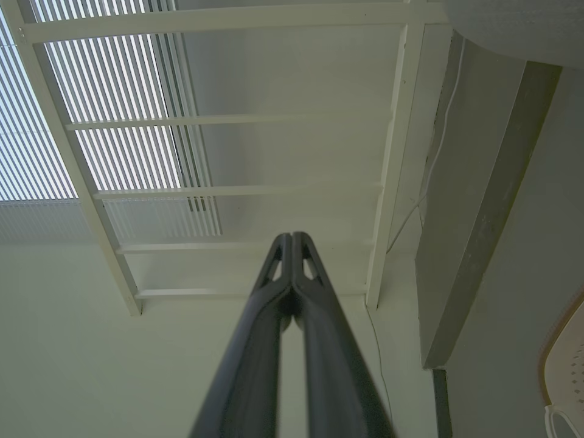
Query: Which is closer: the point at (492, 261), the point at (131, 260)?
Result: The point at (492, 261).
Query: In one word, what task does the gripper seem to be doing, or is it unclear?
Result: Unclear
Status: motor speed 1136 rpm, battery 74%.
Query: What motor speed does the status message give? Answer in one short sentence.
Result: The motor speed is 1136 rpm.
Query: Roughly how far is the wall at pixel (15, 364) from the point at (47, 226) in the actual scene (inches)? A rough figure will do.
Result: 20 in.
Query: Give me the range from the camera to the point at (393, 400). Measure in inches. A rough figure will do.
Result: 39 in.
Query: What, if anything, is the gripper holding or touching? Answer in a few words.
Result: Nothing that can be seen
Query: How far does the camera sit from the wall at pixel (15, 364) (inches)? A rough figure will do.
Result: 39 in.
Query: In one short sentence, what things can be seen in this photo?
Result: There is a dark gripper, a pale ladder-like frame, vertical blinds or slats by a bright window, thin cables, pale walls, a grey-brown block-like surface, and part of a perforated light-coloured object.
